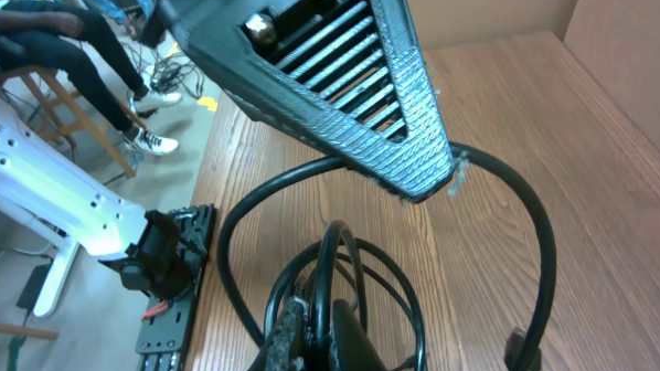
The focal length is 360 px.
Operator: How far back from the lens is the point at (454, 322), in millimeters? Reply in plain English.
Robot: The point at (454, 322) appears at a camera distance of 463 mm.
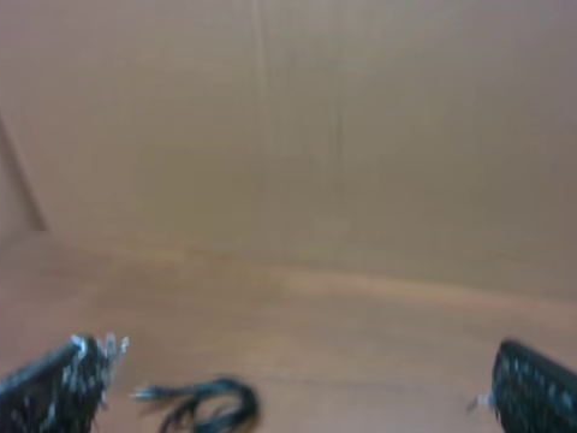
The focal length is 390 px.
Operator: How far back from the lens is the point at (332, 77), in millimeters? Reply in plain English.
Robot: The point at (332, 77) appears at a camera distance of 640 mm.
